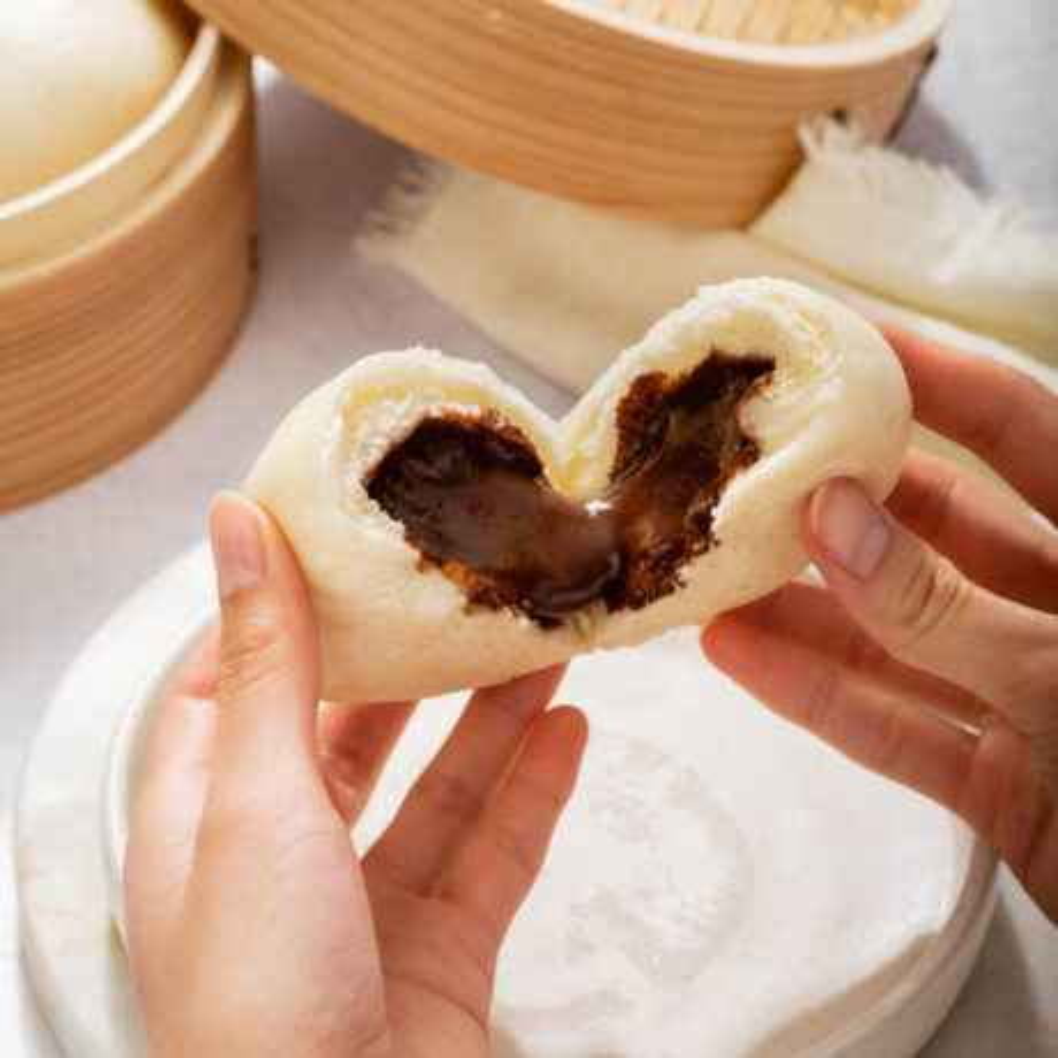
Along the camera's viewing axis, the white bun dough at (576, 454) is 44 centimeters out.
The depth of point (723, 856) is 49 centimeters.
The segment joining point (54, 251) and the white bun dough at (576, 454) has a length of 15 centimeters.
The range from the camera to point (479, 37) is 54 centimeters.
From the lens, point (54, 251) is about 51 centimeters away.
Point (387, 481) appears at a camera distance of 41 centimeters.
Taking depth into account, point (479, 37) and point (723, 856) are 21 centimeters apart.
